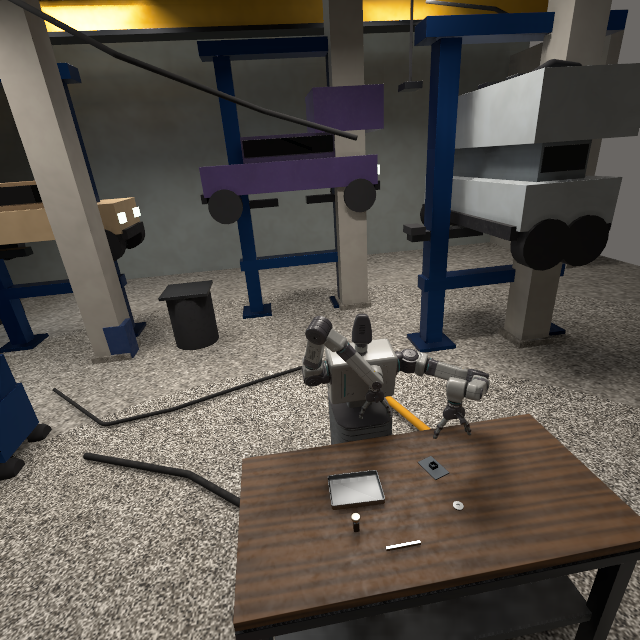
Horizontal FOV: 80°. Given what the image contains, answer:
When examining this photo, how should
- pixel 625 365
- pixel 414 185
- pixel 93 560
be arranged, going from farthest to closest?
pixel 414 185, pixel 625 365, pixel 93 560

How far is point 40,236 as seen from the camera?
4.61 m

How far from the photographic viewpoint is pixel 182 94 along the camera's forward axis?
7.14 metres

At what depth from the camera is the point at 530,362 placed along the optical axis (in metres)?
4.05

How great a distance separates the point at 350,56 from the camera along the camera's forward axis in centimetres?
455.8

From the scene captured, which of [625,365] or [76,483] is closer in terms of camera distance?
[76,483]

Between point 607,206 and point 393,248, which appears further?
point 393,248

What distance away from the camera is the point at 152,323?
5.80m

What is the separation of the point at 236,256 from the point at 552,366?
21.281 ft

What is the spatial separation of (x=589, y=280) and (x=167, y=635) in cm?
716.0

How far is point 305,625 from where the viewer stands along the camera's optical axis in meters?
1.22

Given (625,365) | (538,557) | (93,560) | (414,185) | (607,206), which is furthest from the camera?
(414,185)

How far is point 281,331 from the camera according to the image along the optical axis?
17.111ft

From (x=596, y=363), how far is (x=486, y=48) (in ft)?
22.79

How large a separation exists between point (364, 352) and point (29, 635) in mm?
2261

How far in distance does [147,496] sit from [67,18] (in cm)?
615.2

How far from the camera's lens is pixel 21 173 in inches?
285.07

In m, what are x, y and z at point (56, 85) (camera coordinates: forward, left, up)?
(3.794, 2.638, 2.348)

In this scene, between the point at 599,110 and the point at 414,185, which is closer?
the point at 599,110

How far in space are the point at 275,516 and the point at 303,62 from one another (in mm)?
8066

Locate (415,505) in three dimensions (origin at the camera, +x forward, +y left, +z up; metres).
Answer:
(1.526, -0.385, -0.747)

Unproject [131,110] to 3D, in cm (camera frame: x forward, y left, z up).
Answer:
(711.6, 354.0, 393.4)

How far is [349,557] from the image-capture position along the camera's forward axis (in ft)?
4.42
